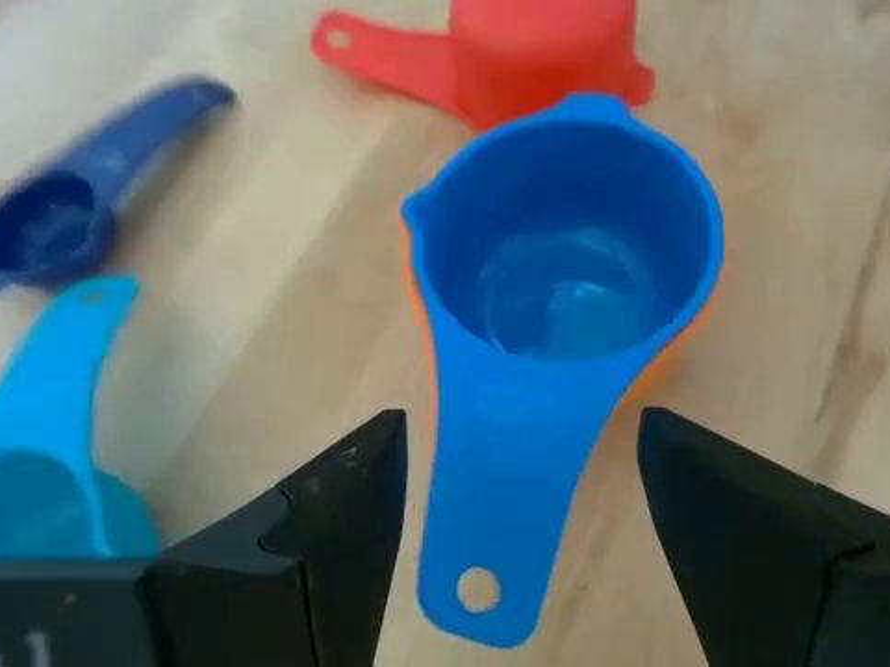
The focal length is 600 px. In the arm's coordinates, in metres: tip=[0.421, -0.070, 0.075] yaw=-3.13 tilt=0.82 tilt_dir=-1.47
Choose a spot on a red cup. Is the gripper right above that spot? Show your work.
Red cup: pixel (525, 52)
Where the gripper would land: (520, 489)
Error right in the image: about 0.008 m
Error up in the image: about 0.155 m
Image right, in the arm's axes = (cos(yaw), sin(yaw)) = (cos(-3.13), sin(-3.13)) = (-1.000, -0.012)
Image up, in the arm's axes = (-sin(yaw), cos(yaw)) = (0.012, -1.000)
Move = error right * image right + error up * image up = 0.008 * (-1.000, -0.012) + 0.155 * (0.012, -1.000) = (-0.006, -0.155) m
Goal = tip + move = (0.421, -0.070) + (-0.006, -0.155) = (0.415, -0.225) m
Distance to move = sqrt((-0.006)^2 + (-0.155)^2) = 0.155 m
Lined up (within 0.02 m)? 0.155 >= 0.02, so no
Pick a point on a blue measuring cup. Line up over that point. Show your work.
Blue measuring cup: pixel (562, 223)
Where the gripper would land: (520, 489)
Error right in the image: about 0.018 m
Error up in the image: about 0.095 m
Image right, in the arm's axes = (cos(yaw), sin(yaw)) = (cos(-3.13), sin(-3.13)) = (-1.000, -0.012)
Image up, in the arm's axes = (-sin(yaw), cos(yaw)) = (0.012, -1.000)
Move = error right * image right + error up * image up = 0.018 * (-1.000, -0.012) + 0.095 * (0.012, -1.000) = (-0.017, -0.095) m
Goal = tip + move = (0.421, -0.070) + (-0.017, -0.095) = (0.404, -0.165) m
Distance to move = sqrt((-0.017)^2 + (-0.095)^2) = 0.097 m
Lined up before moving (within 0.02 m)? 0.097 >= 0.02, so no
